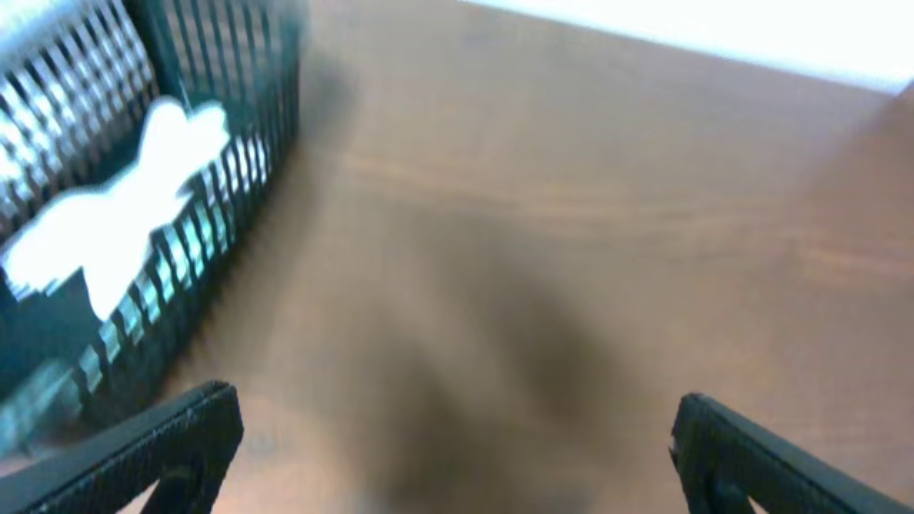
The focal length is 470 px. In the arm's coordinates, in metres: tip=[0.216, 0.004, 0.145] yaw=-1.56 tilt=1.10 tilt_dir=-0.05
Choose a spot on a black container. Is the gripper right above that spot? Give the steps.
Black container: at (100, 54)
Where the gripper would land: below the picture
Error right in the picture ≈ -0.215 m
Error up in the picture ≈ 0.243 m
Picture right, in the arm's axes = (cos(yaw), sin(yaw)) = (cos(-1.56), sin(-1.56)) = (0.011, -1.000)
Picture up, in the arm's axes = (-sin(yaw), cos(yaw)) = (1.000, 0.011)
Move = error right · picture right + error up · picture up = -0.215 · (0.011, -1.000) + 0.243 · (1.000, 0.011) = (0.241, 0.218) m
Goal = tip + move = (0.216, 0.004) + (0.241, 0.218) = (0.457, 0.222) m
Length of the move = √(0.241² + 0.218²) = 0.325 m
Lined up (within 0.02 m)? 0.325 ≥ 0.02, so no
